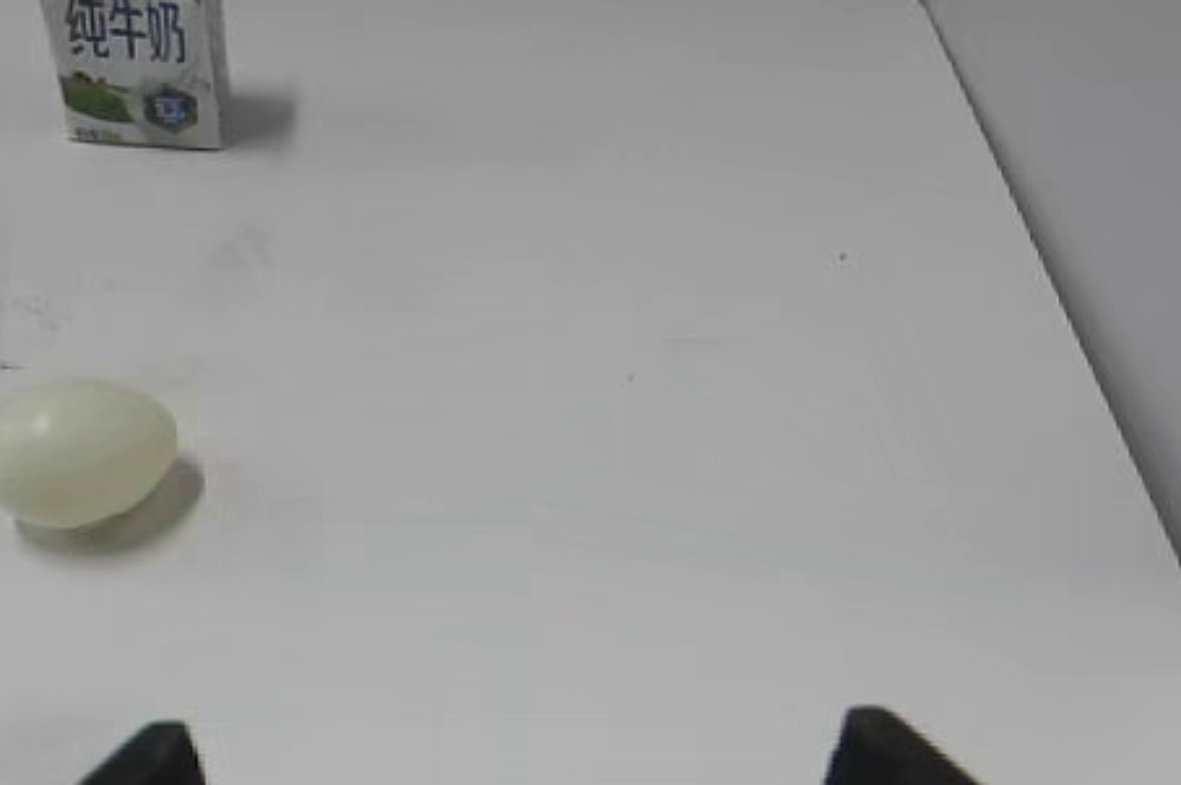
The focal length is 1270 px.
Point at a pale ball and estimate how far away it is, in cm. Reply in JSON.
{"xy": [79, 453], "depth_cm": 38.6}
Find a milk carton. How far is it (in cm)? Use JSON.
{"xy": [131, 58], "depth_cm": 50.9}
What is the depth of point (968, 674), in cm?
38.5
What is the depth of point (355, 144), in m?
0.544
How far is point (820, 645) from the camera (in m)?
0.391
